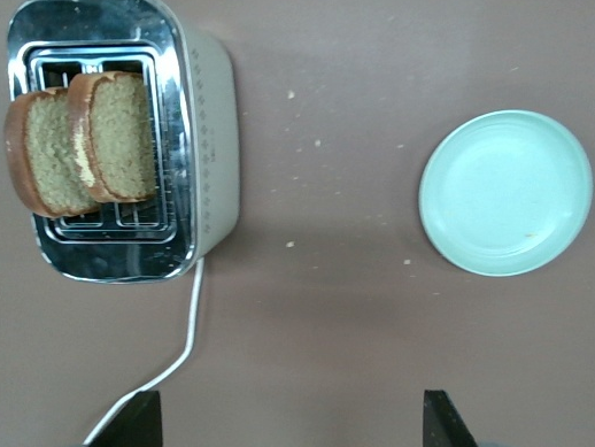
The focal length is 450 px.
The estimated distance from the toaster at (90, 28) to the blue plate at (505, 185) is 0.460 m.
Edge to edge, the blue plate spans 0.203 m.
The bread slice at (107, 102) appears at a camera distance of 0.343 m.
